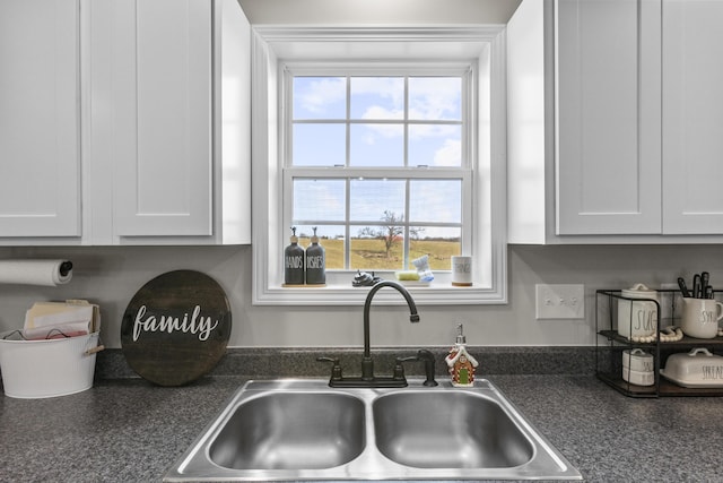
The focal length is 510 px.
Operator: Need to know the nearer one: the white canister near (637, 312) or the white window frame.
Robot: the white canister
Operator: What is the maximum extent of the black soap dispenser near (315, 262) (m)? Roughly is fine.
Robot: 0.2 m
Operator: The white canister near (637, 312) less wide than 0.05 m? Return a boolean.
Robot: false
Operator: Tell me if the white window frame would slide into a 0.68 m opening without touching the sides. Return a boolean.
Robot: false
Operator: Measured side to side, is the black soap dispenser near (315, 262) larger than 0.2 m? Return a boolean.
Robot: false
Operator: What's the minimum gripper opening that fits around the soap dispenser pump near (461, 362) (m)? Roughly is fine.
Robot: 0.1 m
Operator: Longest visible extent of the black bottle with label near (294, 261) (m)? Roughly is fine.
Robot: 0.2 m
